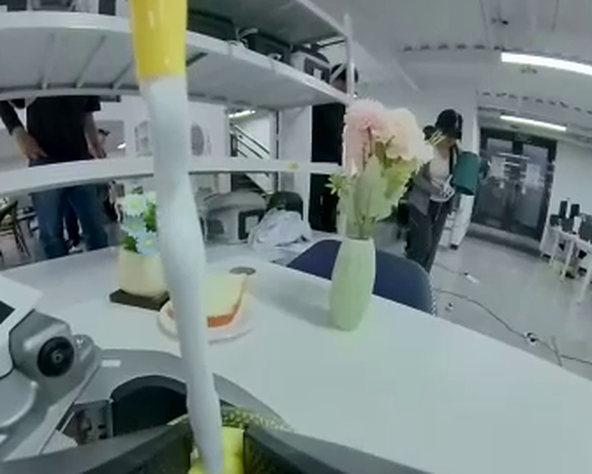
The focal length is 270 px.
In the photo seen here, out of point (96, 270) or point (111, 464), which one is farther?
point (96, 270)

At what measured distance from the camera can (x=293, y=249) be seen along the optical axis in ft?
4.117

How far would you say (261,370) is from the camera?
26.1cm

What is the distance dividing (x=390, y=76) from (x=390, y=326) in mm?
5016

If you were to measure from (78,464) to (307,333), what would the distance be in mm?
319

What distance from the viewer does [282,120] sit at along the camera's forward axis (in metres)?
1.915

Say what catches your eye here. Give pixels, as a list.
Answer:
- brush (184, 249)

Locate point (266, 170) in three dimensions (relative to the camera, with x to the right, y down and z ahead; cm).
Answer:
(-11.2, -27.6, 110.4)

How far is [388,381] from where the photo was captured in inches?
10.45

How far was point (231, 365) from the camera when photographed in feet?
0.863

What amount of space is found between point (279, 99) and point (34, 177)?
139.9 cm

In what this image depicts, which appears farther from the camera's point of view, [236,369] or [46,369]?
[236,369]

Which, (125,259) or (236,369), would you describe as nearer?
(236,369)

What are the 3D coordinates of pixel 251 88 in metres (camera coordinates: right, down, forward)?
(-0.199, -0.777, 1.344)

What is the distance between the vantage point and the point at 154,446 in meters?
0.063

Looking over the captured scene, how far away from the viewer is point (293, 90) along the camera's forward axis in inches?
54.41

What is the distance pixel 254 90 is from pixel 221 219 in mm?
737

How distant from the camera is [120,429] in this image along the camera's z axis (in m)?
0.089
